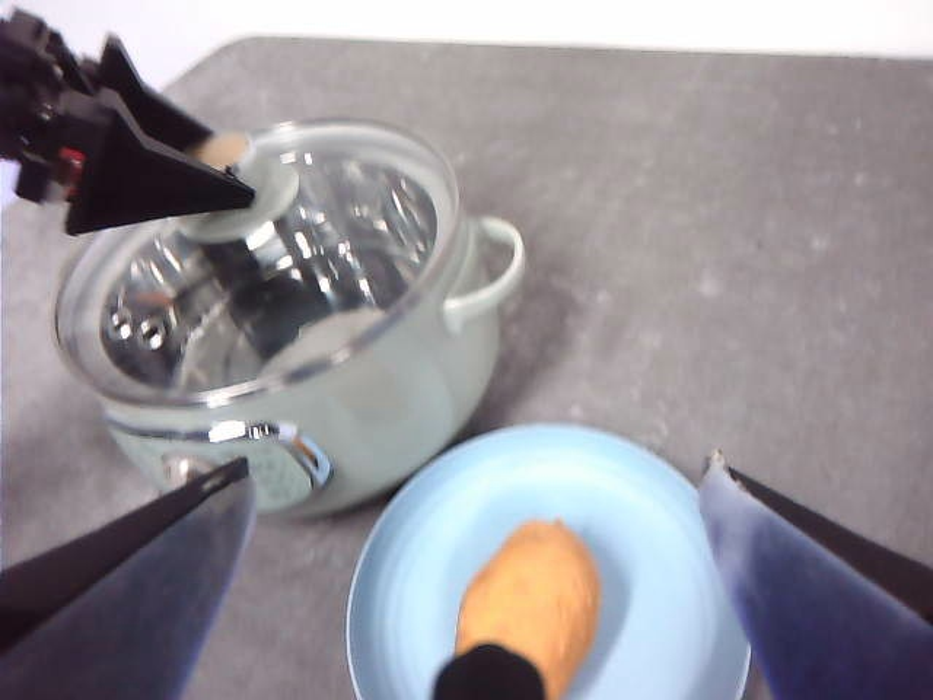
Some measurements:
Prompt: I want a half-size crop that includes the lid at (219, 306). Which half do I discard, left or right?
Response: Right

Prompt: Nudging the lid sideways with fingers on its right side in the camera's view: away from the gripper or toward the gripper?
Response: Away from the gripper

